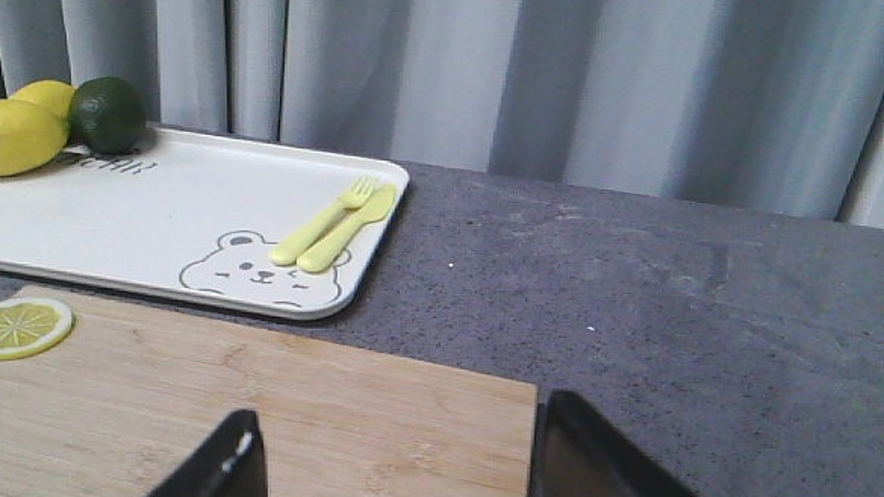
Q1. Compute the depth of the cutting board @ (x=397, y=458) in camera coordinates.
A1. 14.4 inches

Q2. right of the claw: the slice @ (x=11, y=329)? True or false?
A2. false

Q3. What's the left-right and up-down distance between where the gripper is pointing and the cutting board @ (x=397, y=458)?
A3. left by 0.1 inches and down by 6.0 inches

